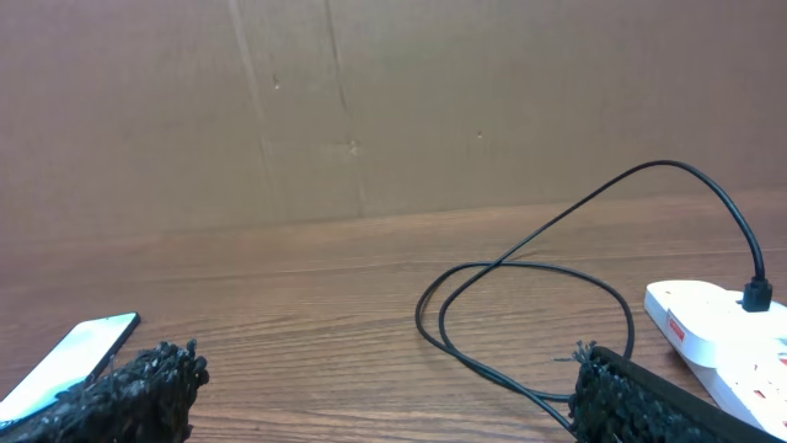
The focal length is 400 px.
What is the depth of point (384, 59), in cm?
55.3
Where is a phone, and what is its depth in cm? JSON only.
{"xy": [75, 362], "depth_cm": 39.8}
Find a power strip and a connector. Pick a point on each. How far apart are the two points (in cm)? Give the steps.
Power strip: at (728, 340), depth ≈ 25.7 cm
Connector: at (758, 293), depth ≈ 26.2 cm
Difference across the image ≈ 3.8 cm
Depth difference = 26.2 - 25.7 = 0.5 cm
Total distance = √(difference across the image² + depth difference²) = √(3.8² + 0.5²) = 3.8 cm
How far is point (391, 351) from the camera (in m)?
0.366
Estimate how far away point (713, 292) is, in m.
0.298
